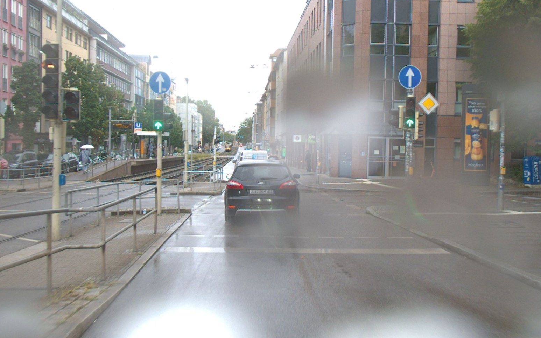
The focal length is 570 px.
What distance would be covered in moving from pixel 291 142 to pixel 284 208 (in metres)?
53.7

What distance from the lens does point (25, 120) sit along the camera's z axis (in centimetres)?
4570

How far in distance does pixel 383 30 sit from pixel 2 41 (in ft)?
108

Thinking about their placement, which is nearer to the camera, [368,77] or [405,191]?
[405,191]

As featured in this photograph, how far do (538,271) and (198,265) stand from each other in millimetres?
4624

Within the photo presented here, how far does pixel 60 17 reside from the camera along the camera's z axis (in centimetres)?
1065

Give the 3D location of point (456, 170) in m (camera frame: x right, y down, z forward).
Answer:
(11.58, 0.06, 35.36)

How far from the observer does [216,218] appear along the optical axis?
1450 centimetres

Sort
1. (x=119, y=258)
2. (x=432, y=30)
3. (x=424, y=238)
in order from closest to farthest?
(x=119, y=258) → (x=424, y=238) → (x=432, y=30)

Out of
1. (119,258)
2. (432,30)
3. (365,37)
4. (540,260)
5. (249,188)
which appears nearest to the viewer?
(540,260)

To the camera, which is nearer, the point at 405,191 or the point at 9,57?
the point at 405,191

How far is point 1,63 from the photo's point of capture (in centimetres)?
4885

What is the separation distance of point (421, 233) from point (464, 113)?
60.2ft

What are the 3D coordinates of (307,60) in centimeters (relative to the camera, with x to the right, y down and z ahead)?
(335, -954, 5174)

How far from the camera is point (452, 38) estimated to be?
1368 inches

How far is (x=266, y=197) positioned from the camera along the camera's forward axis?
495 inches

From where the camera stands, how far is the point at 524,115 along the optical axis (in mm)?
30847

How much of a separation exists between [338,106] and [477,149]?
10241mm

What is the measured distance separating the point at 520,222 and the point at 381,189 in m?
12.9

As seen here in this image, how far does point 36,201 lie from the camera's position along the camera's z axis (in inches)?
780

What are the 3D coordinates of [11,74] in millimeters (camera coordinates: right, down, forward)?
(-23560, -8184, 50793)

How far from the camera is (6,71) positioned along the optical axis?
5018 centimetres

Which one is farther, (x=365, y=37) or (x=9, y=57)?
(x=9, y=57)
